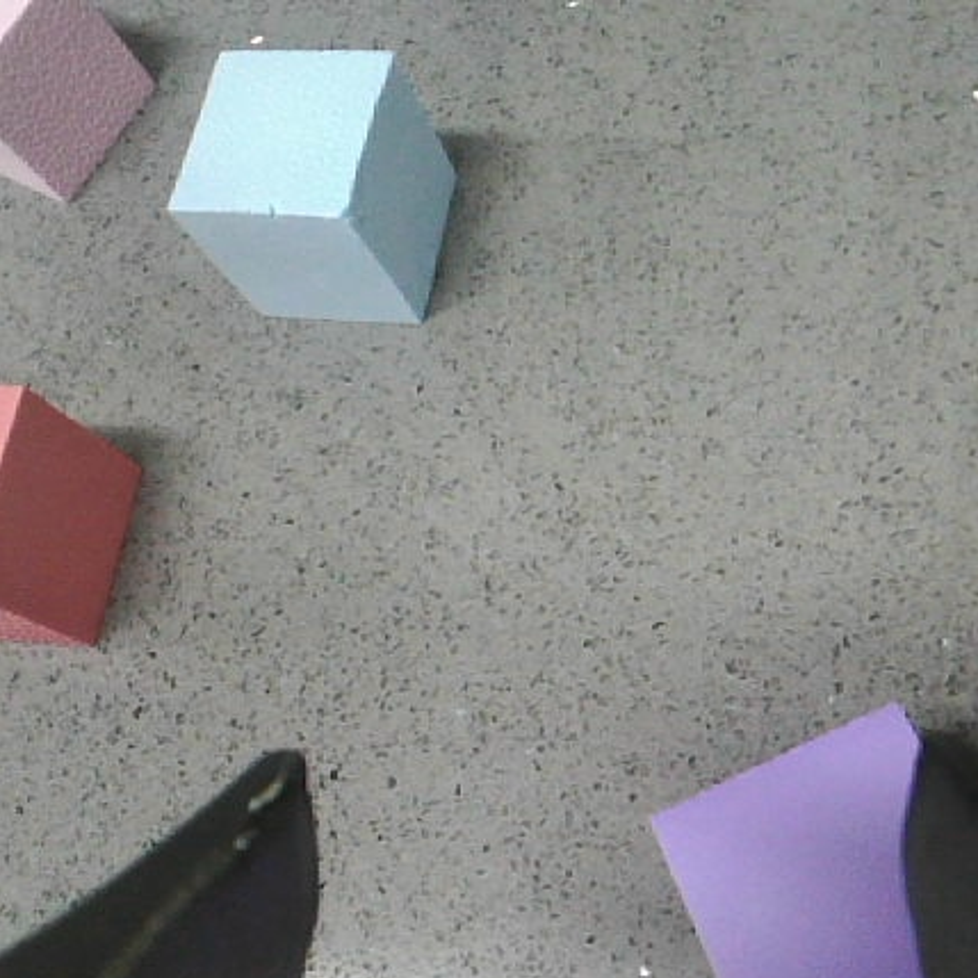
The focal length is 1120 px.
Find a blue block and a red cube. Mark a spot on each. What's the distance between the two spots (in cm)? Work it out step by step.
Blue block: at (313, 192), depth ≈ 32.4 cm
Red cube: at (10, 500), depth ≈ 32.0 cm
Offset in the image plane ≈ 12.2 cm
Depth offset = 32.4 - 32.0 = 0.4 cm
Distance = √(offset in the image plane² + depth offset²) = √(12.2² + 0.4²) = 12.2 cm
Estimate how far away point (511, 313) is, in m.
0.373
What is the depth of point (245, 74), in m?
0.346
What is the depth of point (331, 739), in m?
0.332
